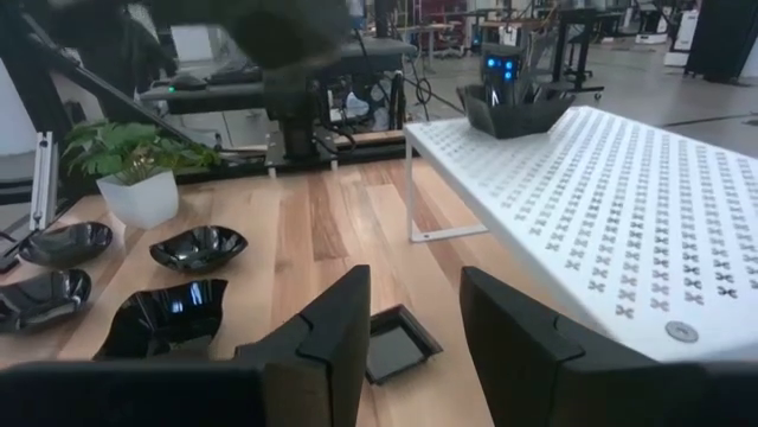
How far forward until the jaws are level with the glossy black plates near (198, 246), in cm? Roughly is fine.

30

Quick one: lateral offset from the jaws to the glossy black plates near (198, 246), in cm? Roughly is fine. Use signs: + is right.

-22

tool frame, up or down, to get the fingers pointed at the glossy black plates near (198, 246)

down

